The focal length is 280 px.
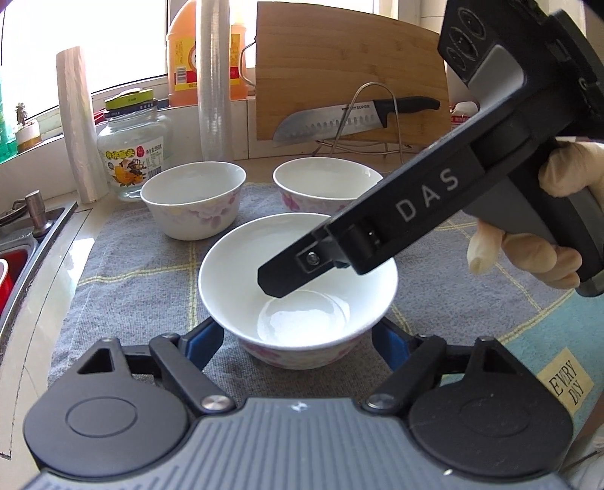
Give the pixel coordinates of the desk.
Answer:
(49, 271)

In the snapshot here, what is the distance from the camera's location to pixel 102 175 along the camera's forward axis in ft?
1.097

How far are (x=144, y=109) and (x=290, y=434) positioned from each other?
1.246 ft

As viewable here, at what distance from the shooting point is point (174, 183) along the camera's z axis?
0.914 feet

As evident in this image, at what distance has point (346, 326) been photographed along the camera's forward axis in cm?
15.7

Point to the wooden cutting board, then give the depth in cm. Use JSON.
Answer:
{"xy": [339, 56], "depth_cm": 35.6}

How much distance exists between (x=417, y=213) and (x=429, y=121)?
446 millimetres

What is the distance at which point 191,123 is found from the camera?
1.287ft

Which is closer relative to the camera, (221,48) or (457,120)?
(221,48)

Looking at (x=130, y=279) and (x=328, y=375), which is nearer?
(x=328, y=375)

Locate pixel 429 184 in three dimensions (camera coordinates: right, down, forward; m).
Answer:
(0.034, -0.018, 0.067)

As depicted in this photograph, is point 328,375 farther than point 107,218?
No

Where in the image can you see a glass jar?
(130, 150)

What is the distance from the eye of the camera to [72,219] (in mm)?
295

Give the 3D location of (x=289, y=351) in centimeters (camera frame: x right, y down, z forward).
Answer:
(-0.4, 4.0, 10.7)

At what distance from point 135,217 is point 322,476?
1.098 ft

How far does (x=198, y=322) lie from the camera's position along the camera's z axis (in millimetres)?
180

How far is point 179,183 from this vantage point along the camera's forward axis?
0.282 m

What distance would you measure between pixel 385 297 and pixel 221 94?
13.15 inches

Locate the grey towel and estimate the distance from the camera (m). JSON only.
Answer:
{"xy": [143, 271], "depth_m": 0.218}

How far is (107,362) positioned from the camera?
0.075 metres

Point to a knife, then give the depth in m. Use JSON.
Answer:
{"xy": [350, 117], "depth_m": 0.380}
